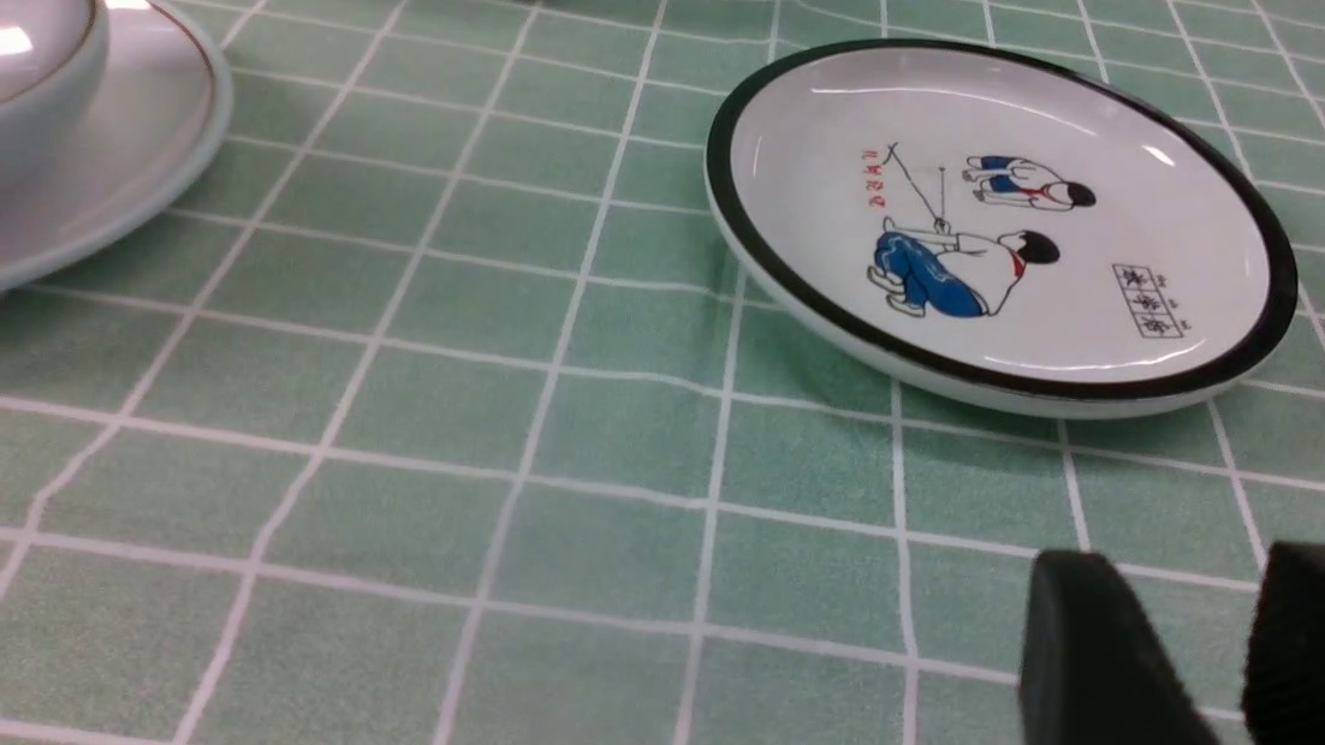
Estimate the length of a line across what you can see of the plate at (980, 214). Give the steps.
Physical size ≈ 18.6 cm
Edges: (711, 134), (1288, 326)
Apparent size = √((1288 − 711)² + (326 − 134)²) = 608 px
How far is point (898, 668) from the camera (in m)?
0.245
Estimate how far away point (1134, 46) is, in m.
0.501
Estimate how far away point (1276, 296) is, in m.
0.338
